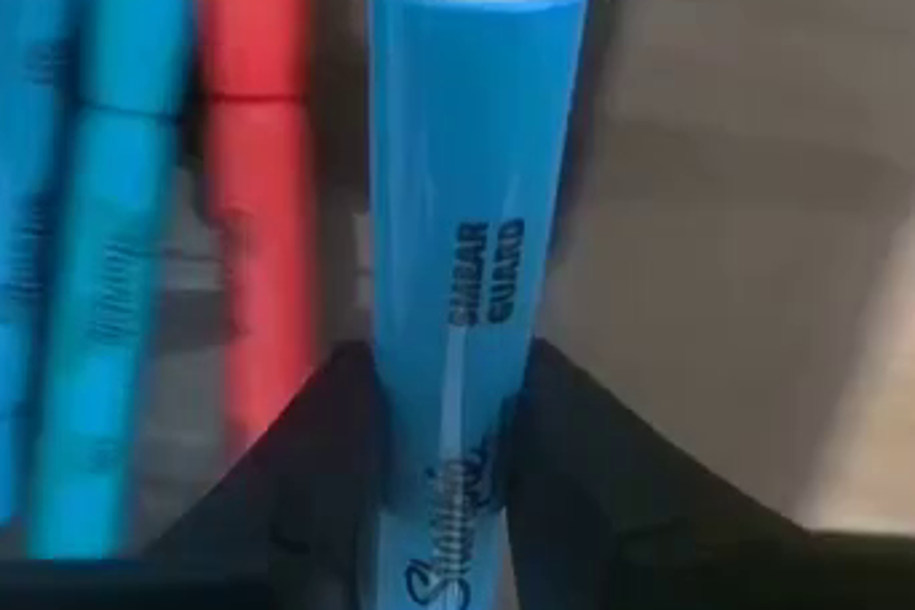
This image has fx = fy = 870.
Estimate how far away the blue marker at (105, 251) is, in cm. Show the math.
True span ≈ 1.8 cm
Edge pixels: (61, 245), (157, 258)
Apparent span = √((157 - 61)² + (258 - 245)²) = 97 px
Depth = focal length · true span / apparent span = 870 · 1.8 / 97 = 16.1 cm
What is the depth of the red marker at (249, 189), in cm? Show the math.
True span ≈ 1.8 cm
Edge pixels: (213, 190), (312, 188)
Apparent span = √((312 - 213)² + (190 - 188)²) = 99 px
Depth = focal length · true span / apparent span = 870 · 1.8 / 99 = 15.8 cm
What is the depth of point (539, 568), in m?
0.077
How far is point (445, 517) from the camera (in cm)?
9.6
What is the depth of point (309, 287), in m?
0.169
